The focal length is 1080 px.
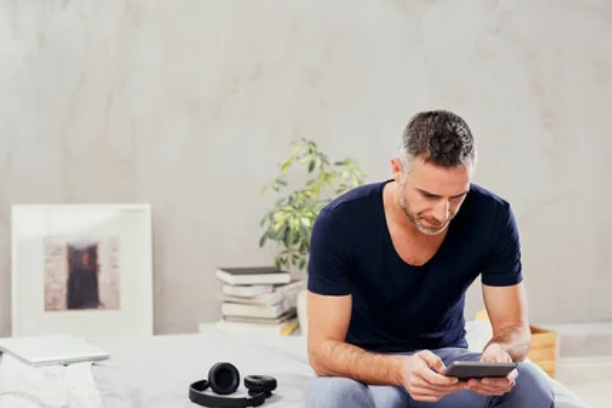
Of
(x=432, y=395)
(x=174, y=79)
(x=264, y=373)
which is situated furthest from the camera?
(x=174, y=79)

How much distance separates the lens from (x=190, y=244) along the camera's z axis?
4.23 meters

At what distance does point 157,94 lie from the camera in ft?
13.6

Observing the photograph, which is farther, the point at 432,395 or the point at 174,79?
the point at 174,79

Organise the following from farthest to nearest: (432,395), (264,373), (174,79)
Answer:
(174,79), (264,373), (432,395)

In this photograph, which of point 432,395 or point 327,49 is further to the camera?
point 327,49

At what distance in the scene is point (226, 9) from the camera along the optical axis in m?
4.17

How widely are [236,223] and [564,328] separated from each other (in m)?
1.45

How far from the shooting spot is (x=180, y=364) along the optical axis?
2869mm

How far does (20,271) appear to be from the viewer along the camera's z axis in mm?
3936

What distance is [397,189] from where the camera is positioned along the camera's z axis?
2.51 meters

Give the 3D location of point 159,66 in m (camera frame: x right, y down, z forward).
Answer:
(-0.56, -0.53, 4.13)

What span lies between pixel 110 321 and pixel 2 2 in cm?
125

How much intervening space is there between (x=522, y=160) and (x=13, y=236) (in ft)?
6.80

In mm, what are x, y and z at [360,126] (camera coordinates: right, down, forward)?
(215, -309, 4323)

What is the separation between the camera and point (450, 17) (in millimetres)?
4380

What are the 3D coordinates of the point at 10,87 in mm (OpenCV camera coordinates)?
(-1096, -432, 4003)

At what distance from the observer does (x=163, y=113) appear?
414 cm

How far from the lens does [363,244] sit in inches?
97.1

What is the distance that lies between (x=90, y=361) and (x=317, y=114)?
5.71 feet

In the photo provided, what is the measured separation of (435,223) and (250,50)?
6.58 feet

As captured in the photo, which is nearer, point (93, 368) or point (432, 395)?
point (432, 395)

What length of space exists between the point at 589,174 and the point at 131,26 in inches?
78.8
